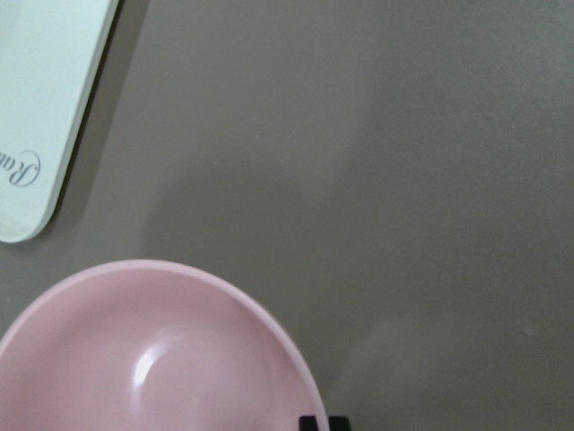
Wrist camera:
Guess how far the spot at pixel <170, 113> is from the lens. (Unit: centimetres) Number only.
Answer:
25.4
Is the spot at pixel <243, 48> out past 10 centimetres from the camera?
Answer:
yep
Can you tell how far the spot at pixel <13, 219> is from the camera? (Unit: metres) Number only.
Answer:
0.292
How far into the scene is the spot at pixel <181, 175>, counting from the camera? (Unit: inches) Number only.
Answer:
9.8
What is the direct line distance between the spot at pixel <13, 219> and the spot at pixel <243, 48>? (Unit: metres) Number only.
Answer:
0.202
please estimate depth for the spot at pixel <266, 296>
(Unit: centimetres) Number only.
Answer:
22.8
